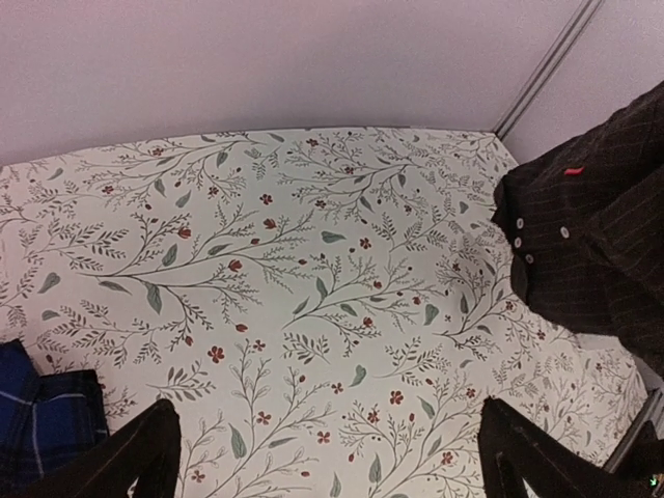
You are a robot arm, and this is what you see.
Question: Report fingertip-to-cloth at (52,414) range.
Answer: 25.9 centimetres.

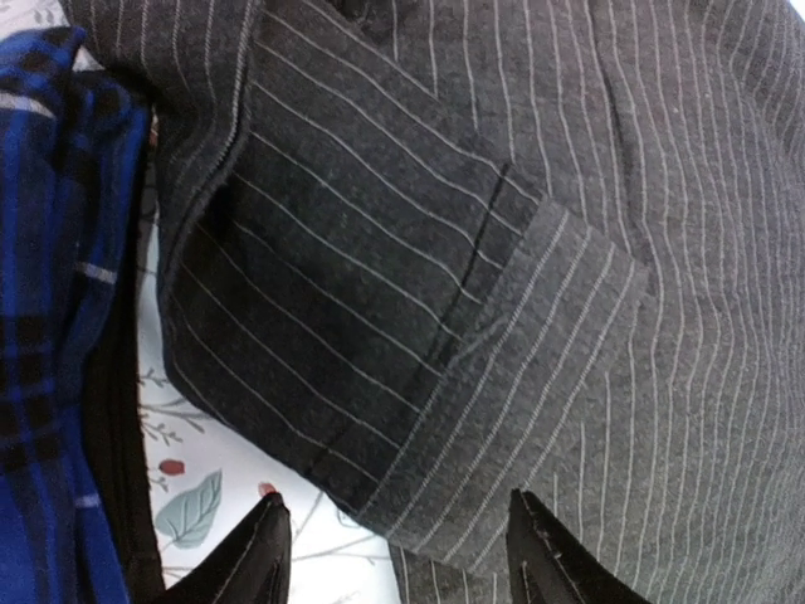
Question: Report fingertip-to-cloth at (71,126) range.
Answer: 11.3 centimetres.

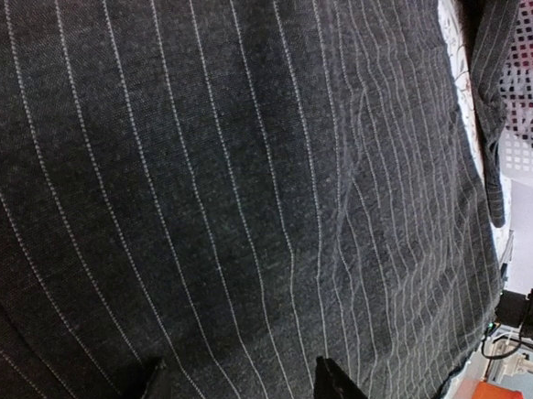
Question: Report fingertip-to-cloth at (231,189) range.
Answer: 6.0 centimetres.

